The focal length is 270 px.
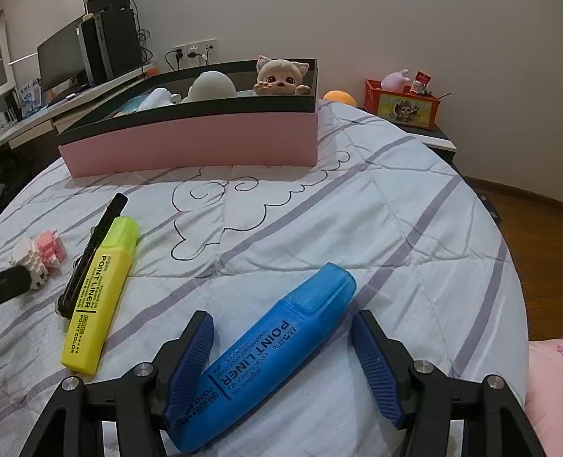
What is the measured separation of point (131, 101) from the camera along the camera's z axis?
30.8cm

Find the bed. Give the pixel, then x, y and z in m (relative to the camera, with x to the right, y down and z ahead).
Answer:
(395, 194), at (0.079, -0.025, 0.175)

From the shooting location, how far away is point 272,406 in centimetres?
8.4

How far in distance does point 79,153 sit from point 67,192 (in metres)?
0.04

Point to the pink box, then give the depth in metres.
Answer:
(198, 142), 0.207 metres

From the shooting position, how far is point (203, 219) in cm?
16.7

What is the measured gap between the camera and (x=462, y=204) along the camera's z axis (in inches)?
6.61

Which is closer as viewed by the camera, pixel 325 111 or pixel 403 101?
pixel 325 111

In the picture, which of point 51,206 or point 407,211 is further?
point 51,206

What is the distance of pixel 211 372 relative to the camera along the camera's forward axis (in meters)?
0.09

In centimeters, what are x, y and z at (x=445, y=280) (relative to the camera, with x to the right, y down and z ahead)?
(8.6, 2.6, 12.1)

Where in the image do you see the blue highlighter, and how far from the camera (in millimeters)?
(268, 360), 87 millimeters

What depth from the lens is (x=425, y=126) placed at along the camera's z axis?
104.9 cm

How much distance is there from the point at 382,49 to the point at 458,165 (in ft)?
2.69

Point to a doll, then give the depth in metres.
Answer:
[281, 76], 0.203 metres

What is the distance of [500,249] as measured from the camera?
13.6 centimetres

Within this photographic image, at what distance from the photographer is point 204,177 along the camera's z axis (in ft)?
0.68

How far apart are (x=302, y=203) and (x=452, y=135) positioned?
59.98 inches

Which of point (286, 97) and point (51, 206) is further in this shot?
point (51, 206)

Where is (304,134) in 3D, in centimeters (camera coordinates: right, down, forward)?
(1.7, -7.1, 19.3)

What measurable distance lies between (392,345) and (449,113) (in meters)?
1.54
